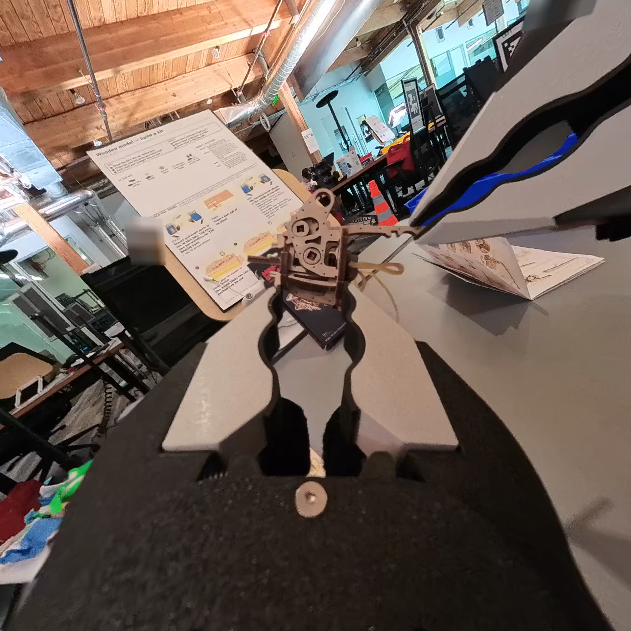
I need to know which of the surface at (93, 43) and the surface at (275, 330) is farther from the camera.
The surface at (93, 43)

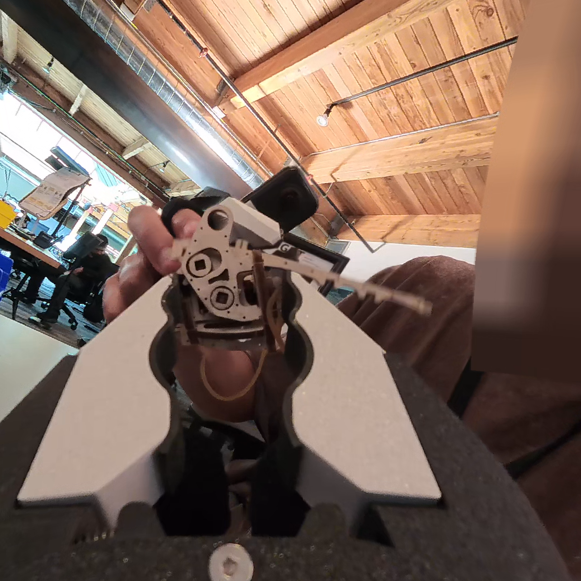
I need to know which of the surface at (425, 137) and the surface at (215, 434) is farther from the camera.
The surface at (425, 137)

